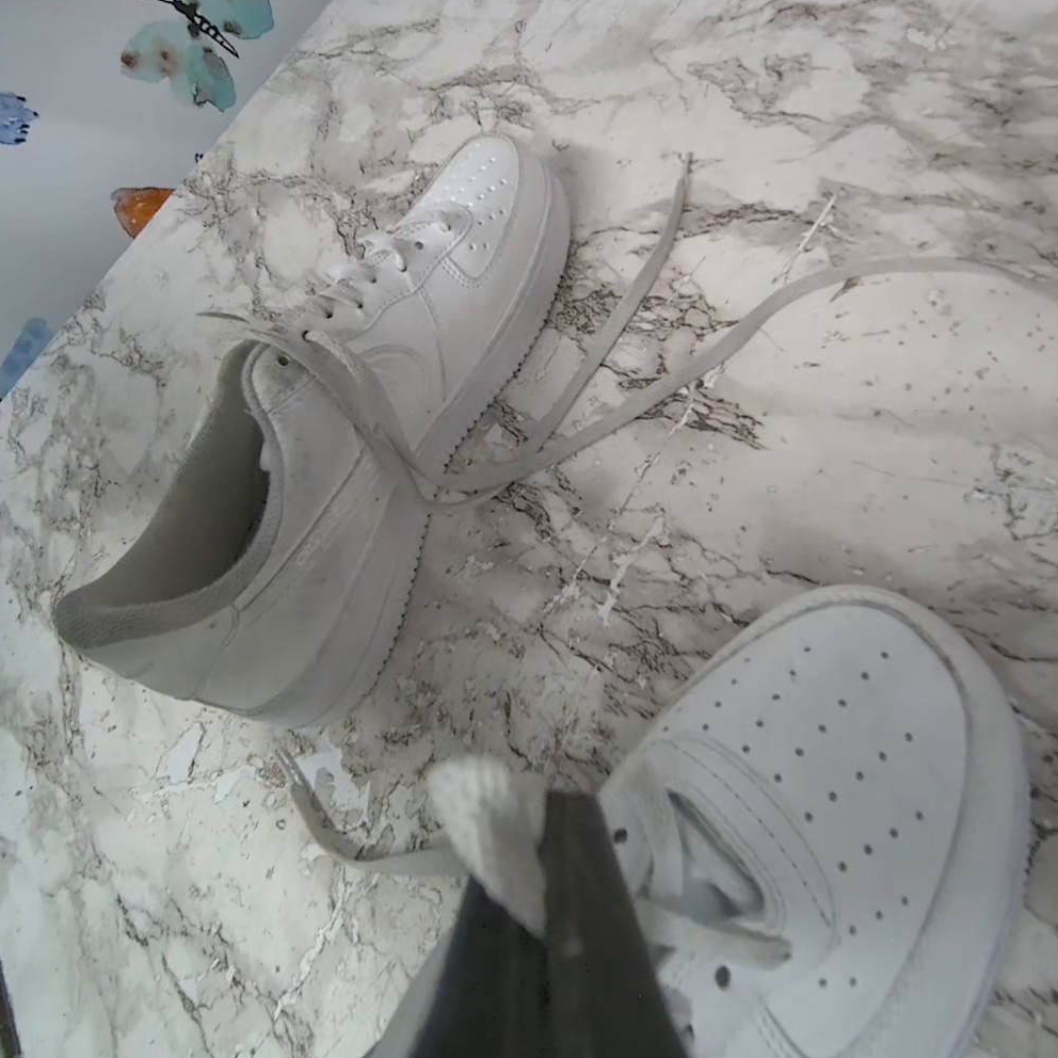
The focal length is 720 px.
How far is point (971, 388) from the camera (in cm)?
25.1
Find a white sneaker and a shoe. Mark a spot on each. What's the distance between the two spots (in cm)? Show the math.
White sneaker: pixel (244, 612), depth: about 24.6 cm
Shoe: pixel (813, 803), depth: about 16.6 cm
Difference across the image: about 16.5 cm
Depth difference = 24.6 - 16.6 = 8.0 cm
Straight-line distance = sqrt(difference across the image^2 + depth difference^2) = sqrt(16.5^2 + 8.0^2) = 18.3 cm
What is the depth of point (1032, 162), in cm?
27.6
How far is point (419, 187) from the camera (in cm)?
44.8
